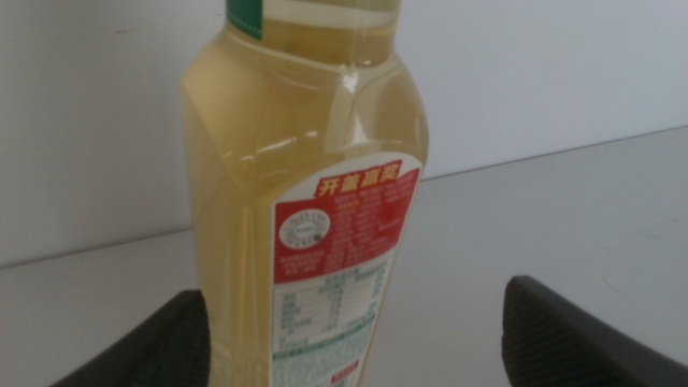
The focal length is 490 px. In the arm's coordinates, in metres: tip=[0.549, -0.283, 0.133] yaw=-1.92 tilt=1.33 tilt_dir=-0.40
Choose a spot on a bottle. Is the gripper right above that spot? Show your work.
Bottle: pixel (313, 183)
Spot straight below the gripper: below the image
Gap right in the image ≈ -0.016 m
Gap up in the image ≈ 0.013 m
Image right, in the arm's axes = (cos(yaw), sin(yaw)) = (cos(-1.92), sin(-1.92)) = (-0.342, -0.940)
Image up, in the arm's axes = (-sin(yaw), cos(yaw)) = (0.940, -0.342)
Move = gap right · image right + gap up · image up = -0.016 · (-0.342, -0.940) + 0.013 · (0.940, -0.342) = (0.018, 0.011) m
Target = tip + move = (0.549, -0.283) + (0.018, 0.011) = (0.567, -0.272) m
Length of the move = √(0.018² + 0.011²) = 0.021 m
Lined up (within 0.02 m)? 0.021 ≥ 0.02, so no
